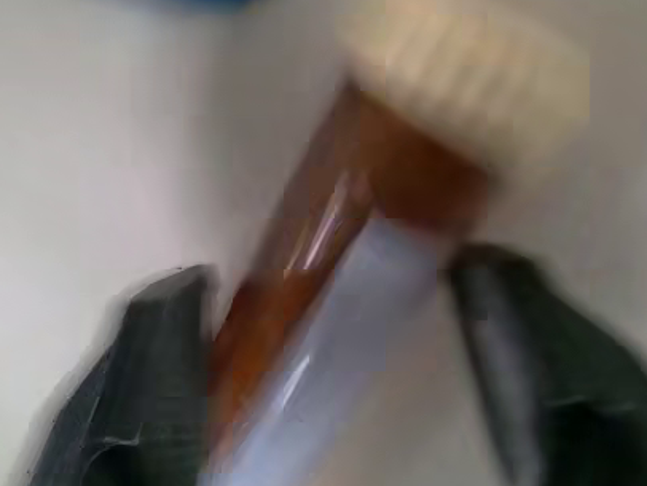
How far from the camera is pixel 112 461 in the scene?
0.064 m

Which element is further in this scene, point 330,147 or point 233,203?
point 233,203

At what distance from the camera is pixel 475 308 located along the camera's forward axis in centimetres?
8.7

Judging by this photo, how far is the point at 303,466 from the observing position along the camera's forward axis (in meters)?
0.103

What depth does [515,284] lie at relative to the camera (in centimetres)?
8.5

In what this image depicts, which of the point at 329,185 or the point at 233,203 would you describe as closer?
the point at 329,185

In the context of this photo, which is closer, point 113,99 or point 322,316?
point 322,316

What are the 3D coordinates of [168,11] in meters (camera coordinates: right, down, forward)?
(-0.028, -0.042, 0.111)

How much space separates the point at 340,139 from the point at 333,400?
0.134ft

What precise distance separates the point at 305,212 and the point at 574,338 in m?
0.040

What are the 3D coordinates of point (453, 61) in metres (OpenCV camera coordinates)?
(0.017, -0.024, 0.085)

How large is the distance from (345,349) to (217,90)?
0.052 meters

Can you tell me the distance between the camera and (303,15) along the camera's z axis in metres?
0.104

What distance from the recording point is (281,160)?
11.1 centimetres

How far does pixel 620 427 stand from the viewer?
69 millimetres

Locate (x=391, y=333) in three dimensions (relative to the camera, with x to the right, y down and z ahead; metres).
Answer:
(0.010, 0.014, 0.097)

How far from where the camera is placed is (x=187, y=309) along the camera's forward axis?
0.298 ft

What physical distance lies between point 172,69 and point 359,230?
2.06 inches

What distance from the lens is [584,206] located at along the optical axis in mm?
96

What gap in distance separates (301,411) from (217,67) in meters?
0.061

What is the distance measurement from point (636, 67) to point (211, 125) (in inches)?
2.71
